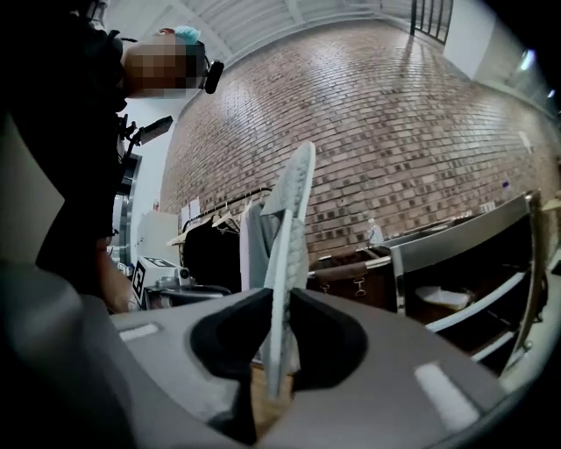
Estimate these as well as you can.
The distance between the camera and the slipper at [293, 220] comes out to 119 mm.
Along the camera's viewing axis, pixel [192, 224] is 1084 mm out.
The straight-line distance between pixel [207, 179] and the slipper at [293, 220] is 1611 mm.
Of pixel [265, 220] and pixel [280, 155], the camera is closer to pixel [265, 220].
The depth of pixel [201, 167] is 1459 mm.
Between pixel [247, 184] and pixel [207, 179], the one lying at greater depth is pixel [207, 179].
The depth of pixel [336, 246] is 787 mm.
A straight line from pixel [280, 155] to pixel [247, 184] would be 374 mm long.
